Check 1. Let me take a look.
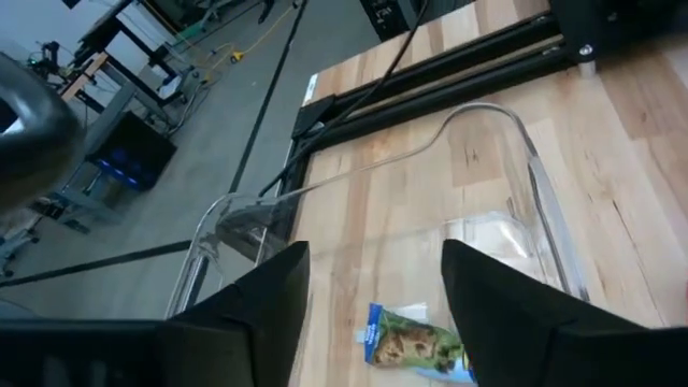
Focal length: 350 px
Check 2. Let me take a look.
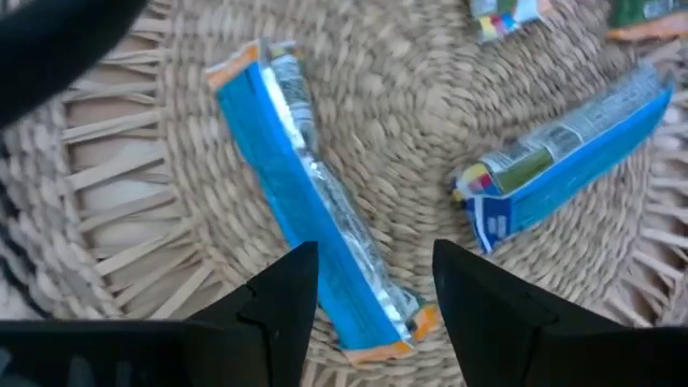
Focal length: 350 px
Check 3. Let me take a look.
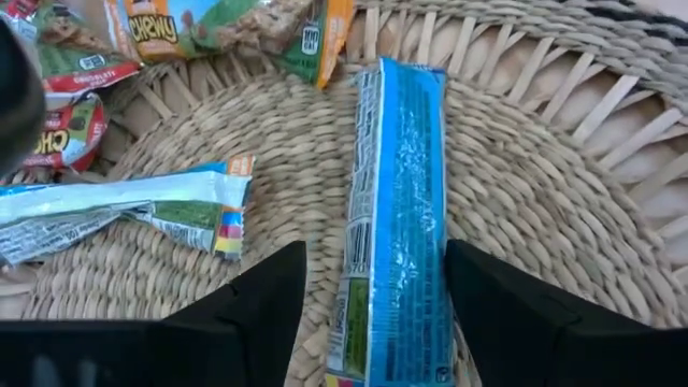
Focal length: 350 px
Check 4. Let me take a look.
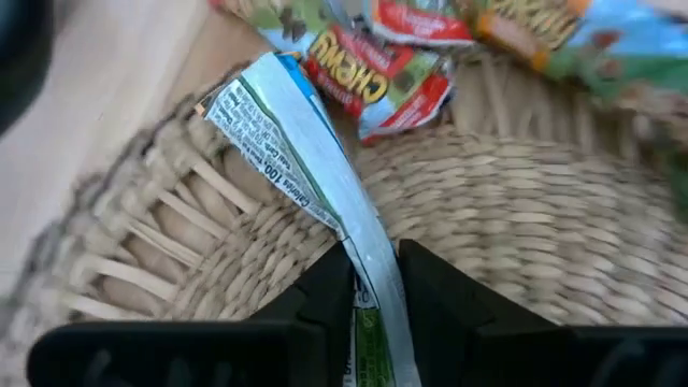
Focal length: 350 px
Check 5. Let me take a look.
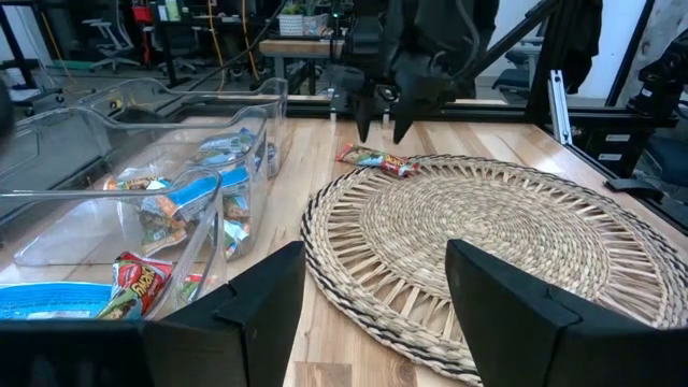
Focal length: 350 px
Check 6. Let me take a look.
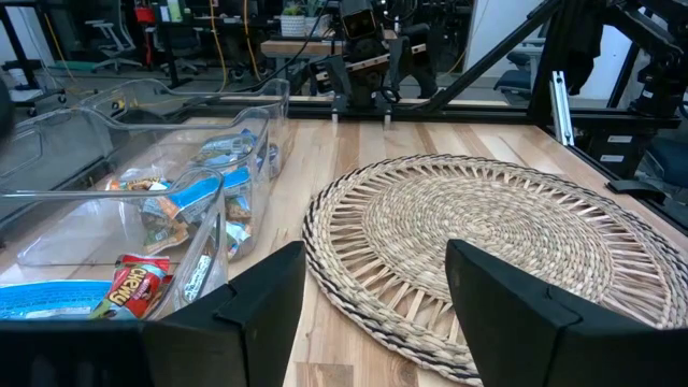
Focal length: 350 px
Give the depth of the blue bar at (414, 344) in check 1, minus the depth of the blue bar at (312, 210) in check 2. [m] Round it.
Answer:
0.1m
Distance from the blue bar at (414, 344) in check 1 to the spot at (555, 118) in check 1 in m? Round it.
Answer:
0.2m
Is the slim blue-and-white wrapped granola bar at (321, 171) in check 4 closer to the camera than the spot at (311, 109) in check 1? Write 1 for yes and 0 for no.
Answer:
1
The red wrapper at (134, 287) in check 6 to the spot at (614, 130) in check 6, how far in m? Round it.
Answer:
0.8m
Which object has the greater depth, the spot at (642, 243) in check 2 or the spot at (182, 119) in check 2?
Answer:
the spot at (642, 243) in check 2
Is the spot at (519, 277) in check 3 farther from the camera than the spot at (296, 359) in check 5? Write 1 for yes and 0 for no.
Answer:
0
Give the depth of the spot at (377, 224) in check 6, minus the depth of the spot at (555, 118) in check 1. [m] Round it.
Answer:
0.1m
